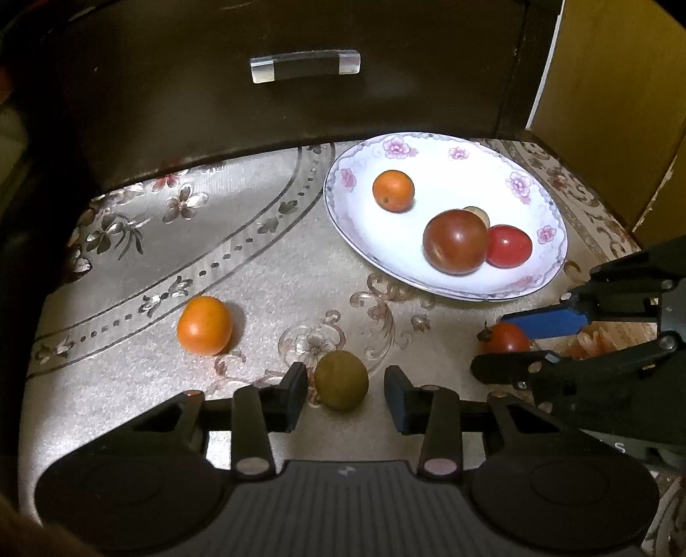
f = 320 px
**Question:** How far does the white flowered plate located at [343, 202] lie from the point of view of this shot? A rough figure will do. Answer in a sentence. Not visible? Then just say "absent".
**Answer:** In camera coordinates, the white flowered plate located at [343, 202] has a depth of 22 cm.

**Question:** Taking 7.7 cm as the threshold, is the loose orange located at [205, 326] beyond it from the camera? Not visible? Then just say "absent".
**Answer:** yes

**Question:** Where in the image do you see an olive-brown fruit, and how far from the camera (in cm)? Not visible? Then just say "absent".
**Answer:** [342, 379], 15 cm

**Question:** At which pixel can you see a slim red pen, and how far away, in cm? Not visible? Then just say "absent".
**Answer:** absent

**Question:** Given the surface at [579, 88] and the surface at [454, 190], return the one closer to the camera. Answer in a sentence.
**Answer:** In the depth comparison of the surface at [579, 88] and the surface at [454, 190], the closer one is the surface at [454, 190].

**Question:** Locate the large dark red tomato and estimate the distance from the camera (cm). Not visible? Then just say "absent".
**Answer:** [455, 242], 17 cm

